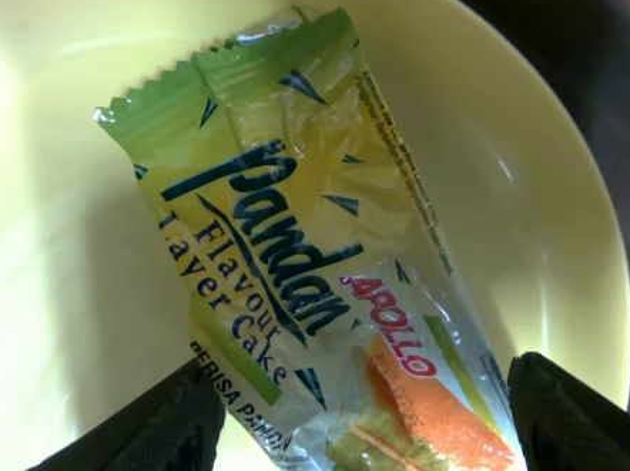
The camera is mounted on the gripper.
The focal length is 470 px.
Prompt: Please say if the round yellow plate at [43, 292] is on the left or right of the tool. Tell me briefly.
Response: For the round yellow plate, it's left.

